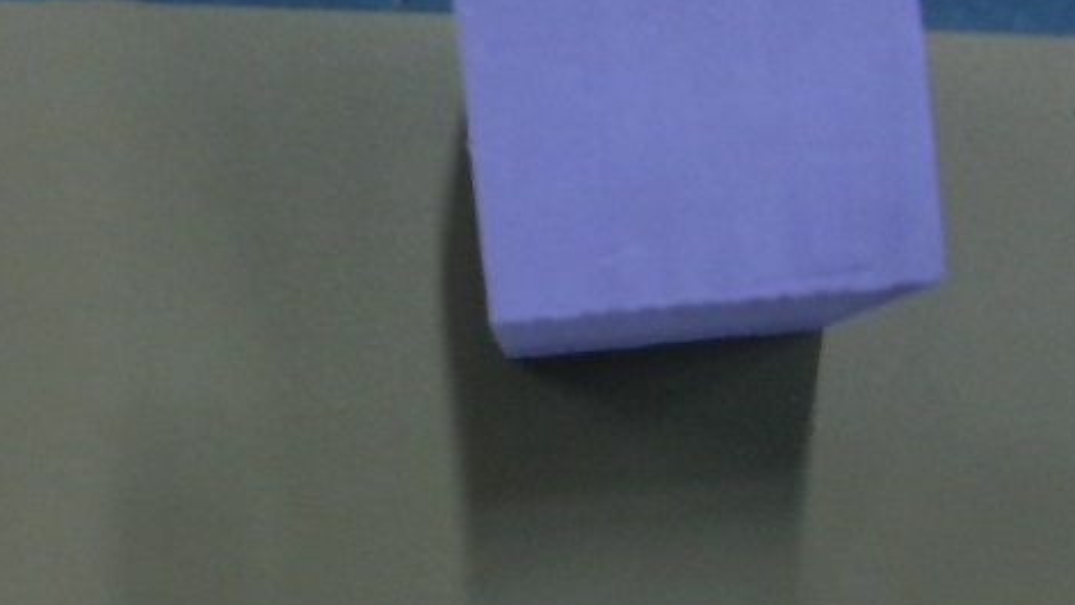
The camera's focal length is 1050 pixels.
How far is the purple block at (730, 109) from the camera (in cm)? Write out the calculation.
Physical size ≈ 5.9 cm
Opposite edges: (472, 133), (926, 91)
Size in pixels = √((926 − 472)² + (133 − 91)²) = 456 px
Depth = focal length × physical size / size in pixels = 1050 × 5.9 / 456 = 13.6 cm
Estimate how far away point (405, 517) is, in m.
0.197
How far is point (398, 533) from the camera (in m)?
0.197
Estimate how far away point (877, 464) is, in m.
0.197
